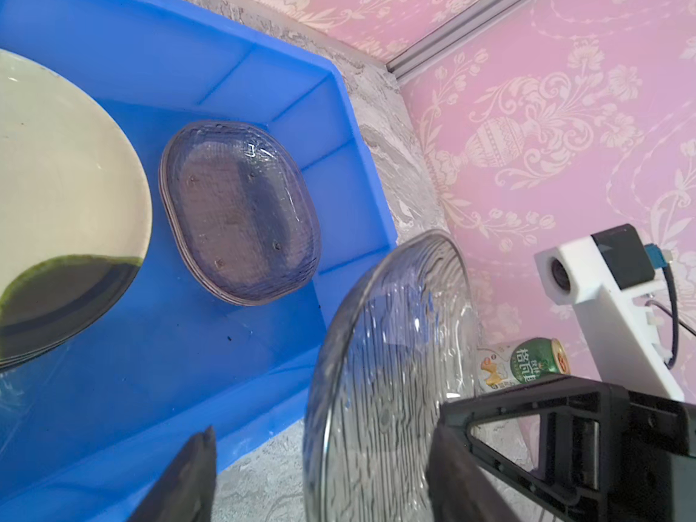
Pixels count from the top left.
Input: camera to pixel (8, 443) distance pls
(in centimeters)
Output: About 19.8 centimeters.
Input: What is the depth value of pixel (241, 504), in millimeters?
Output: I'd estimate 294 millimeters.
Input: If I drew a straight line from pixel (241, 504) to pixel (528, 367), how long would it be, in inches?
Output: They're about 17.1 inches apart.
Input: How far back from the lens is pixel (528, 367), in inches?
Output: 23.2 inches, roughly.
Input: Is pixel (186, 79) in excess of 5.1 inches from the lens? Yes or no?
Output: Yes.
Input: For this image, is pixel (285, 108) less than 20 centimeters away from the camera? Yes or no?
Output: No.
